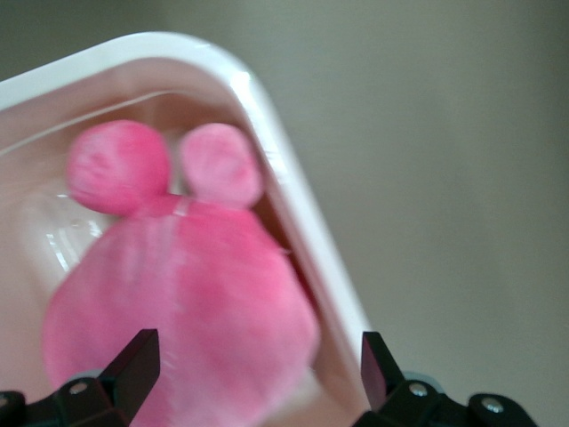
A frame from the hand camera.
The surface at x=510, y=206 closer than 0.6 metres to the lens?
Yep

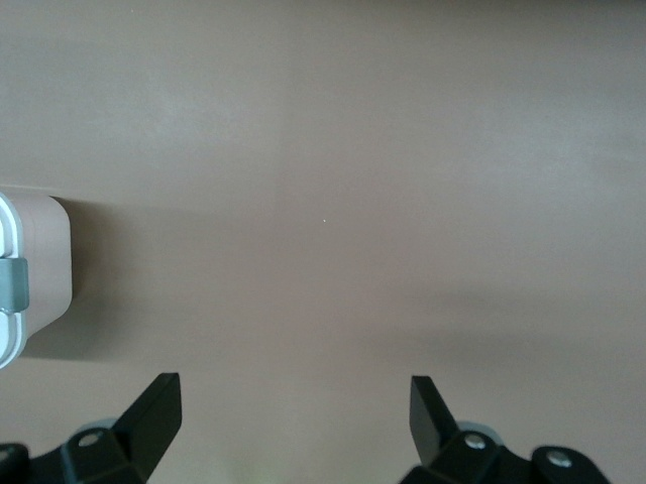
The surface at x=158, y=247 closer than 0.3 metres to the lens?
Nope

